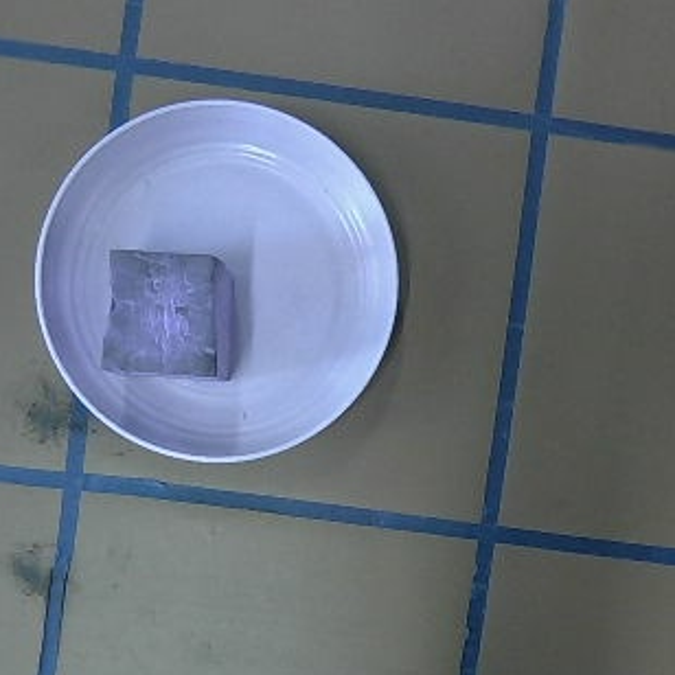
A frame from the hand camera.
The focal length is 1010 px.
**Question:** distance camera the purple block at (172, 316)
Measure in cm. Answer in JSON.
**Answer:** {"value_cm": 52.0}

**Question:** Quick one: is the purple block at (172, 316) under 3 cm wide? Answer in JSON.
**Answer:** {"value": false}

